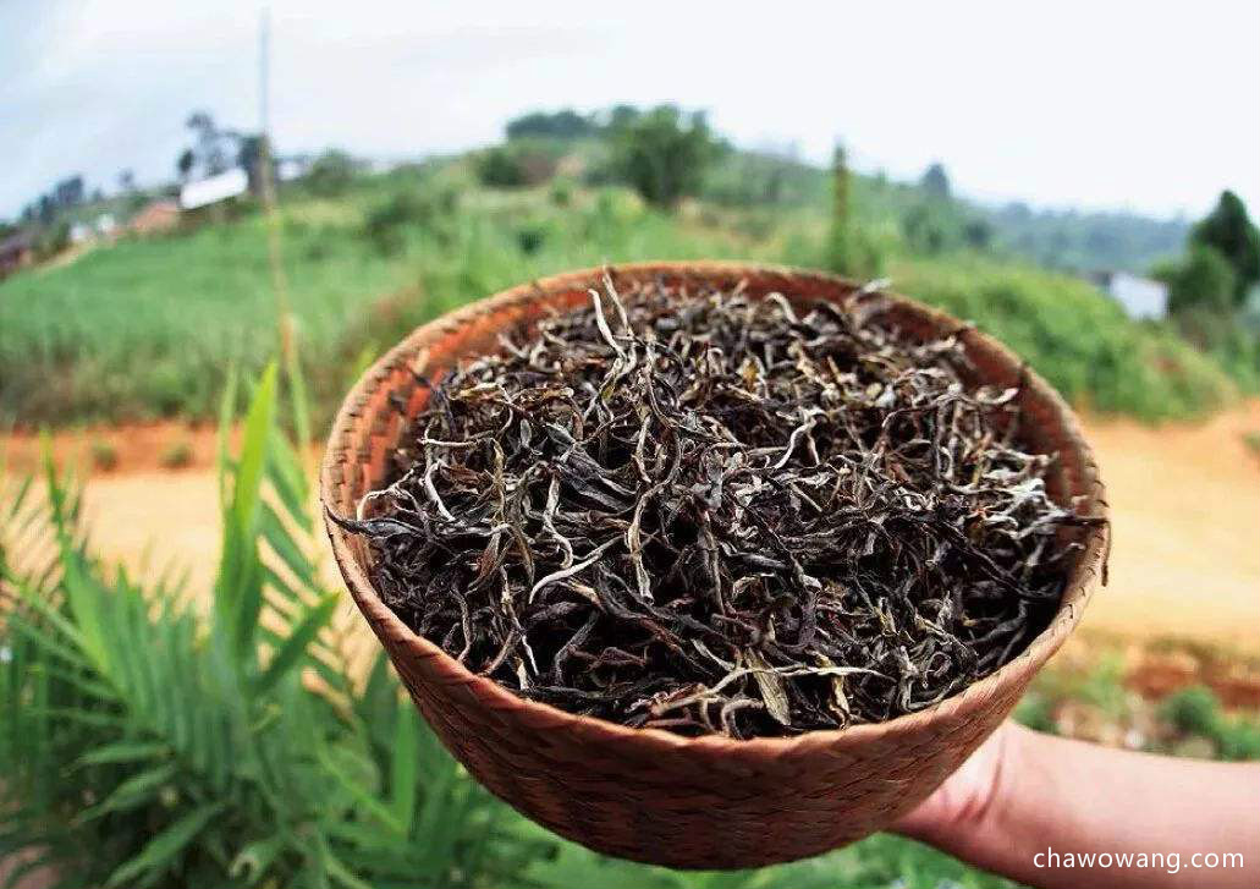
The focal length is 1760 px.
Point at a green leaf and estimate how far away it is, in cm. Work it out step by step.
Pixel: (245, 528)
Edges: (237, 657), (268, 367)
Apparent span = √((268 - 237)² + (657 - 367)²) = 292 px
Real span ≈ 30.0 cm
Depth = focal length · real span / apparent span = 1760 · 30.0 / 292 = 180.8 cm
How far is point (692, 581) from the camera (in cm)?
136.0
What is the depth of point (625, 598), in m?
1.347
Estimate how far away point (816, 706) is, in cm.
132.0
